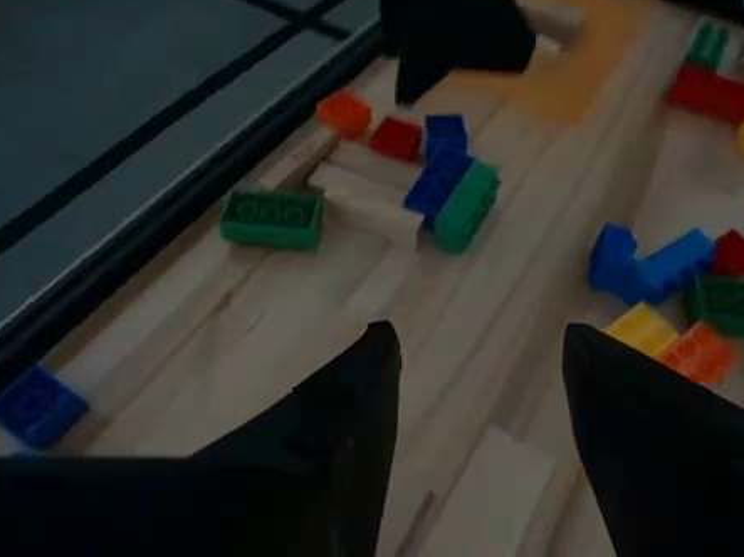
In a top-to-bottom list of what's in the photo, would the orange block near (343,113) be placed ahead of the small blue brick near (37,408)?
A) no
B) yes
Answer: B
Viewed from the camera, which direction does the green brick near (269,218) move if it trades places with the small blue brick near (37,408): right or left?
A) left
B) right
Answer: A
Viewing this photo the right way up, on which side of the small blue brick near (37,408) does the orange block near (343,113) appear: left or right?
A) right
B) left
Answer: A
If the gripper pulled the orange block near (343,113) sideways toward itself, which way would the orange block near (343,113) slide, left or right, from the camera's view?
A) right
B) left
Answer: A
Were both items moved onto the same ray from the camera without changing their distances, which would be the occluder, the orange block near (343,113) or the small blue brick near (37,408)?
A) the small blue brick
B) the orange block
Answer: A
